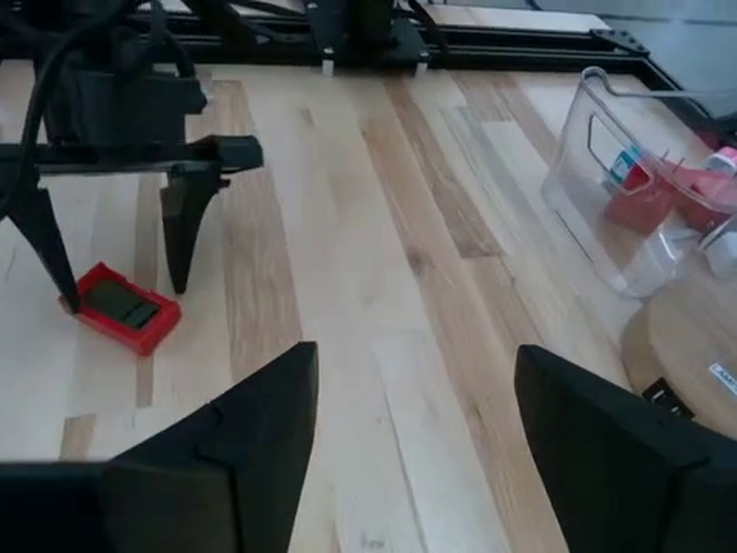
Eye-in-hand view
depth of the spot at pixel (436, 301) = 36.0cm
d(the spot at pixel (418, 235), the spot at pixel (355, 60)) = 25.4cm
spatial distance the spot at pixel (57, 40) to the spot at pixel (416, 441) = 28.5cm
more remote of the spot at pixel (57, 40) and the spot at pixel (355, 60) = the spot at pixel (355, 60)
